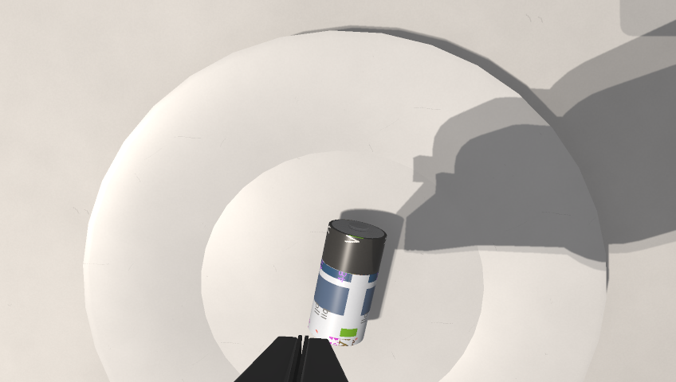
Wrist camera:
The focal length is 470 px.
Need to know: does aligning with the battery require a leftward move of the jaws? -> no
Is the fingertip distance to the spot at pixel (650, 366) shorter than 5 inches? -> no
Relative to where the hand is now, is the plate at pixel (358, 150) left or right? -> right
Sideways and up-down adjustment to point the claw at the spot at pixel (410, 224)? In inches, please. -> right 1.7 inches; up 0.8 inches
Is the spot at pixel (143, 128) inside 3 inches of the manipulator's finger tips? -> no
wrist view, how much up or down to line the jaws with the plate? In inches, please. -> up 2.2 inches
